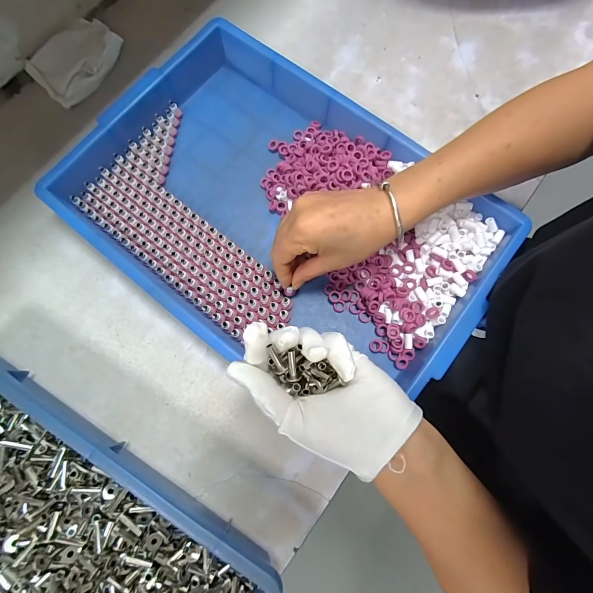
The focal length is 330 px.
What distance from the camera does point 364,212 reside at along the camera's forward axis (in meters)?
0.269

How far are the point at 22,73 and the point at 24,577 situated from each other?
534 mm

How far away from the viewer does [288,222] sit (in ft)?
0.949

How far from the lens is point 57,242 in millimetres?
372

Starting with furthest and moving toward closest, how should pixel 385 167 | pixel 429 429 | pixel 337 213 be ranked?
1. pixel 385 167
2. pixel 337 213
3. pixel 429 429

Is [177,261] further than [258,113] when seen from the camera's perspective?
No

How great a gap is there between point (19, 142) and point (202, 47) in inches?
9.76

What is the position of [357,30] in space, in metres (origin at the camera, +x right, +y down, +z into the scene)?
(0.081, -0.351, 0.432)

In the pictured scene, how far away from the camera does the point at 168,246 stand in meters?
0.354

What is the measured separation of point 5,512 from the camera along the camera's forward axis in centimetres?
26.7

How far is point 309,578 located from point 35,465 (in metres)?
1.458

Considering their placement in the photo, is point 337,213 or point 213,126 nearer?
point 337,213

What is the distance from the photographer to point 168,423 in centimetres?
33.2

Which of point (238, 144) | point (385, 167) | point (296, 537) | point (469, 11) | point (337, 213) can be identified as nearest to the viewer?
point (337, 213)

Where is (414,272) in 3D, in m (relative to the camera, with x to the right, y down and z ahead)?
(0.123, -0.025, 0.341)

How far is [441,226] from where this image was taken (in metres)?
0.335

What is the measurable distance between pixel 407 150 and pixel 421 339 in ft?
0.651

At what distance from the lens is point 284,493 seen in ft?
1.033

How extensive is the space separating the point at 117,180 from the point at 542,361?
1.393 feet

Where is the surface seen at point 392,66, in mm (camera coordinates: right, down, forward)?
(124, -296, 422)

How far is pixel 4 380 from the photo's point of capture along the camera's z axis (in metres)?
0.302

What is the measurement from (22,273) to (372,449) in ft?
1.323

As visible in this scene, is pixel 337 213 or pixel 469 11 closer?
pixel 337 213
